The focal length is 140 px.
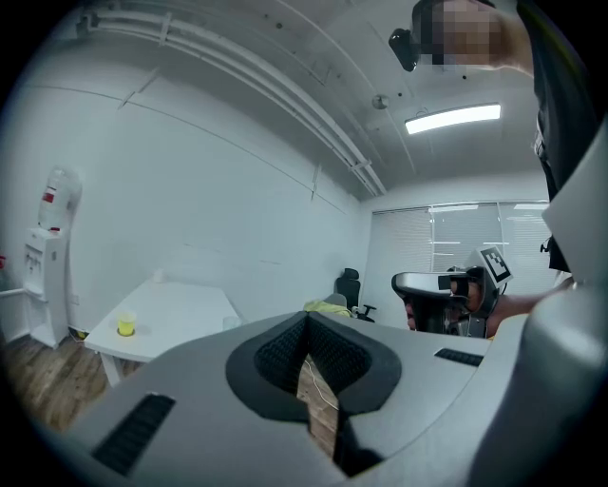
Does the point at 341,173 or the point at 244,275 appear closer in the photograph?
the point at 244,275

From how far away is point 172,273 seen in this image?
2.907 feet

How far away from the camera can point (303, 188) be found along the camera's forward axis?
1.770 m

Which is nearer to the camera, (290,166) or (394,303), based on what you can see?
(290,166)

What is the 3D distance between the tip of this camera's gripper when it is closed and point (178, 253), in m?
1.294

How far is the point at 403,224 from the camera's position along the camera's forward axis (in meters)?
2.114

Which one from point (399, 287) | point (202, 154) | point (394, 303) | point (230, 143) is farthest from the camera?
point (394, 303)

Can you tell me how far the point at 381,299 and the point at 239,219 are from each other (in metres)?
2.342

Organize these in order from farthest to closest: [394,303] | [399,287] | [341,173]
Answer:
[341,173], [394,303], [399,287]

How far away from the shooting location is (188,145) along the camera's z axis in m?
0.878

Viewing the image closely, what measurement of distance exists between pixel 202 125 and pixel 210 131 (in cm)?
10.0

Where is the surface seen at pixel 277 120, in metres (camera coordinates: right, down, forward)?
(-0.330, -1.538, 1.459)

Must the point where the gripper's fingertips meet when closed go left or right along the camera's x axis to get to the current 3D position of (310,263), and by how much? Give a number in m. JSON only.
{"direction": "right", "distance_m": 0.070}

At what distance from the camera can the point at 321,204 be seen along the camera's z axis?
1998 millimetres

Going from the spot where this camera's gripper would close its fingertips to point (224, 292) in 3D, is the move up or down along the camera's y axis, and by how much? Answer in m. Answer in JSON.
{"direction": "down", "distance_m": 0.399}

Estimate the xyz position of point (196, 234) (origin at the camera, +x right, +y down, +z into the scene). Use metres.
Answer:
(-0.889, -0.070, 1.018)

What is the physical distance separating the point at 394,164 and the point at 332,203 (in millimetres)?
1671

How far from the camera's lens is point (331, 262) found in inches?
85.10

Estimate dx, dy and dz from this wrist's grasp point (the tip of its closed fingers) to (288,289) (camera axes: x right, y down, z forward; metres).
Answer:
(-0.198, 0.503, 1.546)

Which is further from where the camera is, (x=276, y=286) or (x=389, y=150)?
(x=389, y=150)

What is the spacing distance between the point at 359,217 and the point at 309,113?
200.8 centimetres

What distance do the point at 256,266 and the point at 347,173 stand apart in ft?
7.442

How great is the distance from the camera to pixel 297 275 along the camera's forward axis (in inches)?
68.70

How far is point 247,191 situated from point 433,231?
258.0 centimetres

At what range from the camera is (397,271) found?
2034mm

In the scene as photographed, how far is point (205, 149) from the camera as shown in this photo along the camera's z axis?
987 mm

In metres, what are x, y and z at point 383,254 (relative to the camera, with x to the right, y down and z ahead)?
(1.343, 0.195, 2.255)
